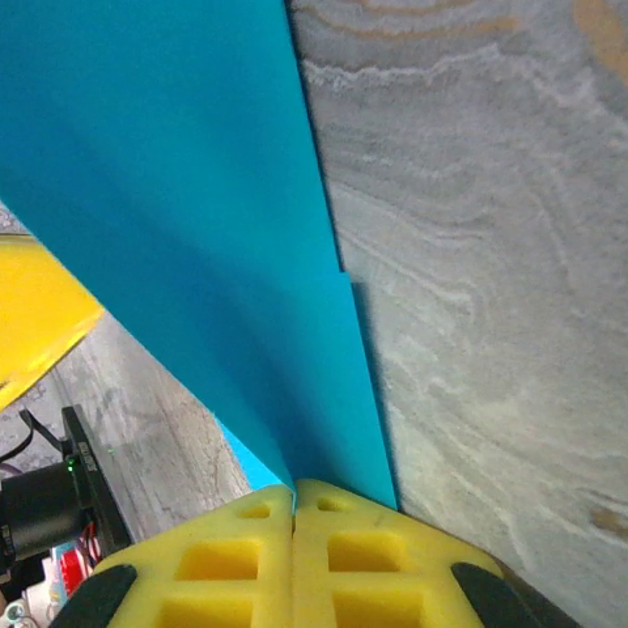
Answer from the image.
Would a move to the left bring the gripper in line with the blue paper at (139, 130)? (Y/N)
Y
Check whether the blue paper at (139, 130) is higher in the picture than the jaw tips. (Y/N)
Y
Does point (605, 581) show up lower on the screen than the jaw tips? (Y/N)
Y
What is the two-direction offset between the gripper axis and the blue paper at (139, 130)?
left 0.024 m and up 0.064 m
